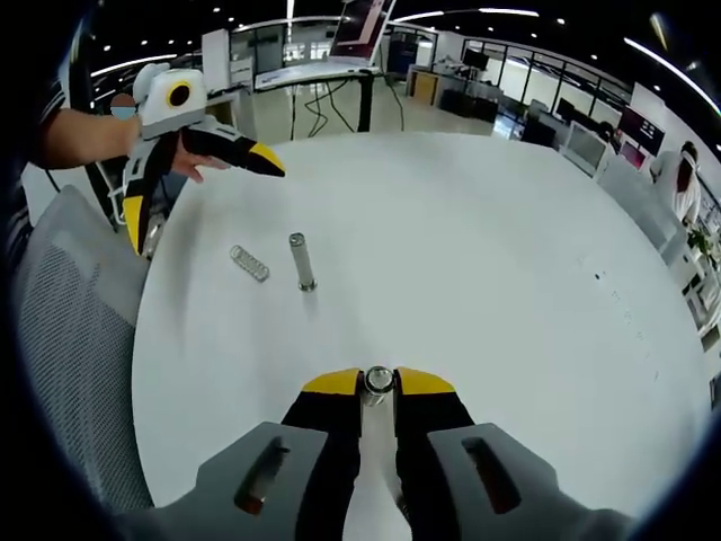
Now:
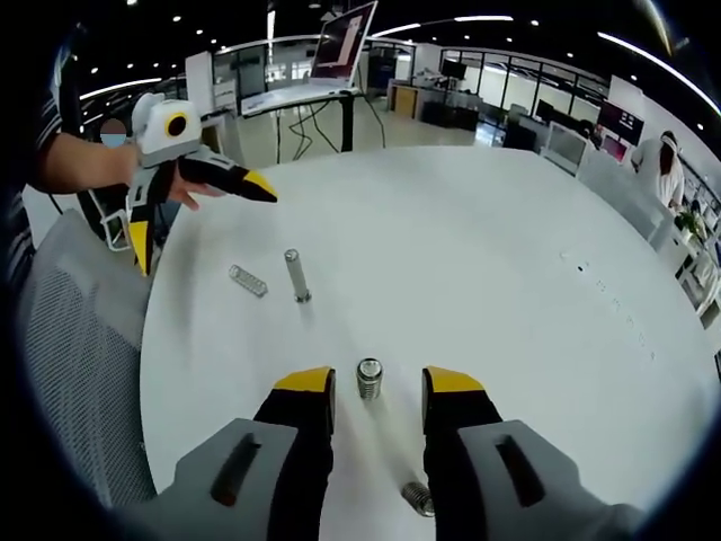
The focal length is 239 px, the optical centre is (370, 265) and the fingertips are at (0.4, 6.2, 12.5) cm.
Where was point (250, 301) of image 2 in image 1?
[251, 286]
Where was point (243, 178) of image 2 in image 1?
[250, 150]
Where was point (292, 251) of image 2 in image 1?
[298, 236]
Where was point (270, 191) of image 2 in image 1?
[278, 164]
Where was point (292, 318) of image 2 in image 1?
[294, 307]
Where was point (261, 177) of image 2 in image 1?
[269, 150]
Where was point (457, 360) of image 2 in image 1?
[458, 363]
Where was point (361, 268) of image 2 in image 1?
[372, 256]
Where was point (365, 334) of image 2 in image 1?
[370, 329]
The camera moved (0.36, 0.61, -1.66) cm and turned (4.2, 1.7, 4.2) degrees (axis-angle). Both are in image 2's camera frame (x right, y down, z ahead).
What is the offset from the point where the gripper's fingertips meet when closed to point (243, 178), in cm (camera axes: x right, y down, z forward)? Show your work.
Same point in image 1: (250, 150)
Lens distortion: too large to triangulate
Estimated depth ≈ 22.4 cm
Right of the camera ≈ -14.0 cm
Down from the camera ≈ -9.6 cm
Offset = (right, down, depth) - fingertips = (-14.0, -9.6, 22.4) - (0.4, 6.2, 12.5) = (-14.4, -15.8, 9.9) cm
Between the fingers? no
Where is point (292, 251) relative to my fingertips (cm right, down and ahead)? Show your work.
Same point in image 1: (298, 236)
Lens distortion: small
Corrected for the turn = (298, 236) rotated by (-4.2, -1.7, -4.2) degrees = (289, 259)
Disparity in y = 259 - 251 = 8 px, too small to triangulate
Estimated depth ≈ 18.3 cm
Right of the camera ≈ -6.3 cm
Down from the camera ≈ -1.1 cm
Offset = (right, down, depth) - fingertips = (-6.3, -1.1, 18.3) - (0.4, 6.2, 12.5) = (-6.7, -7.3, 5.8) cm
Between the fingers? no
